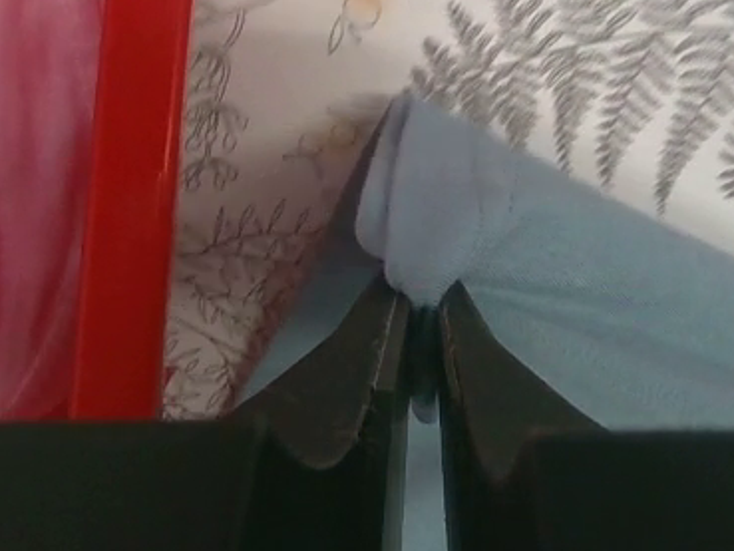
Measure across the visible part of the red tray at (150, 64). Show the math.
Real size ≈ 1.3 cm
Edges: (102, 60), (183, 68)
Apparent size = sqrt((183 - 102)^2 + (68 - 60)^2) = 81 px
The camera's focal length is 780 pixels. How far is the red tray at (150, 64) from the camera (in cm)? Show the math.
Depth = focal length * real size / apparent size = 780 * 1.3 / 81 = 12.5 cm
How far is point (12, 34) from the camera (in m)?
0.140
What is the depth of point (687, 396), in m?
0.206
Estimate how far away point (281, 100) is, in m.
0.205
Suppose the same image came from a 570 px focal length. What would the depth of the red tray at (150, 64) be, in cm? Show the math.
Depth = focal length * real size / apparent size = 570 * 1.3 / 81 = 9.1 cm
